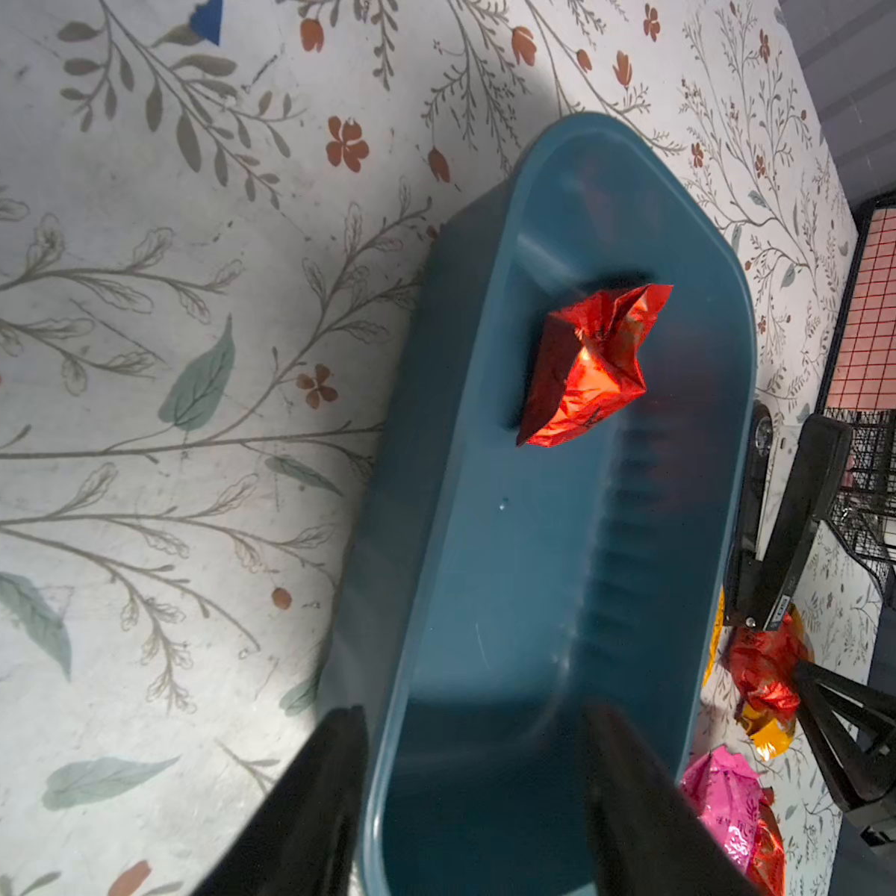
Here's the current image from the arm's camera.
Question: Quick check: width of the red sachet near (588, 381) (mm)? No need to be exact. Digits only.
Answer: 48

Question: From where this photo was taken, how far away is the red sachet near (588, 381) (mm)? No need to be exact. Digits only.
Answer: 205

